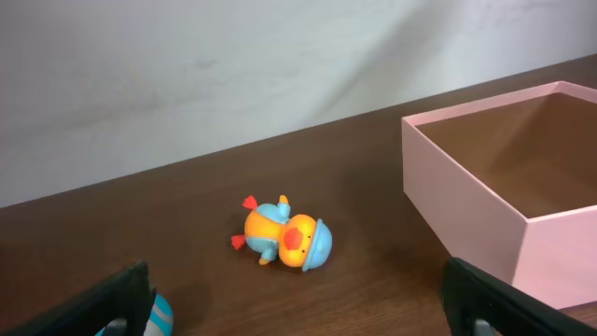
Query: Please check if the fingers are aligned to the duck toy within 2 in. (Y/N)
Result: N
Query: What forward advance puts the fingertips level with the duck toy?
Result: 6.3 in
